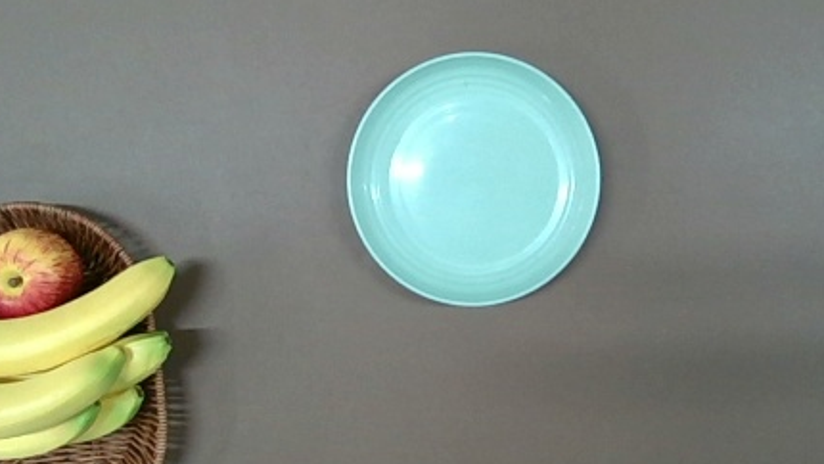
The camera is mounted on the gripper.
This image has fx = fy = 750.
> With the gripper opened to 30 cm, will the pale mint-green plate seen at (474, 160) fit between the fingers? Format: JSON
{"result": true}
